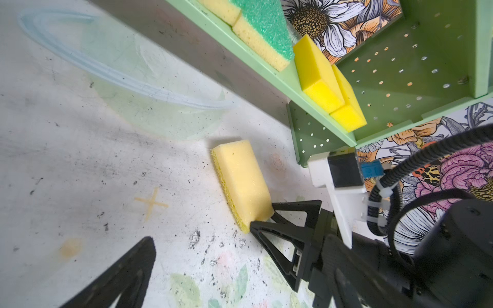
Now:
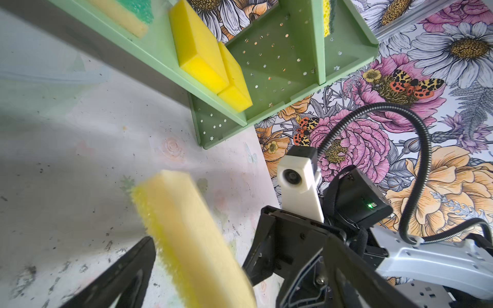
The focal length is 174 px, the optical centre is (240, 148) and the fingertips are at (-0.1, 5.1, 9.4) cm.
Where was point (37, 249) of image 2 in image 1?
[200, 219]
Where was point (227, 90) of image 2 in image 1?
[341, 110]
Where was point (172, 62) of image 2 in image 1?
[297, 88]
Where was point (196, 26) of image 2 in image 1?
[317, 55]
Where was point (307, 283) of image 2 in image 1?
out of view
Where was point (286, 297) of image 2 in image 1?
out of view
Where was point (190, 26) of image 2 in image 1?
[314, 55]
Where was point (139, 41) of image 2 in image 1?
[279, 74]
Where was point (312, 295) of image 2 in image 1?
out of view
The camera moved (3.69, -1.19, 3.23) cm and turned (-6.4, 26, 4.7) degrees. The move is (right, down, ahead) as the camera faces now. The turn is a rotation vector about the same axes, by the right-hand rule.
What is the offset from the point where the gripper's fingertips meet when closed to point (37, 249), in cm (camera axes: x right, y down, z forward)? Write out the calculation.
In image 1: (200, 219)
Lens distortion: small
Corrected for the turn = (200, 219) rotated by (6.4, -26, -4.7) degrees = (111, 218)
Disparity in x = 111 - 37 = 74 px
Pixels from centre = 111 - 240 = -129 px
Depth = (focal length * move right - pixels from centre * move ahead) / disparity = (174 * 3.69 - (-129) * 3.23) / 74 = (642.06 - (-416.67)) / 74 = 1058.73 / 74 = 14.3 cm
Right of the camera: about -16.8 cm
Down from the camera: about 7.8 cm
From the fingertips = (right, down, depth) - fingertips = (-16.8, 7.8, 14.3) - (-0.1, 5.1, 9.4) = (-16.7, 2.7, 4.9) cm
Between the fingers? no
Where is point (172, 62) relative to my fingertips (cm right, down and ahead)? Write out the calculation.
In image 1: (297, 88)
Lens distortion: small
Corrected for the turn = (297, 88) rotated by (6.4, -26, -4.7) degrees = (211, 66)
Disparity in x = 211 - 172 = 39 px
Pixels from centre = 211 - 240 = -29 px
Depth = (focal length * move right - pixels from centre * move ahead) / disparity = (174 * 3.69 - (-29) * 3.23) / 39 = (642.06 - (-93.67)) / 39 = 735.73 / 39 = 18.9 cm
Right of the camera: about -7.4 cm
Down from the camera: about -8.7 cm
From the fingertips = (right, down, depth) - fingertips = (-7.4, -8.7, 18.9) - (-0.1, 5.1, 9.4) = (-7.3, -13.8, 9.5) cm
Between the fingers? no
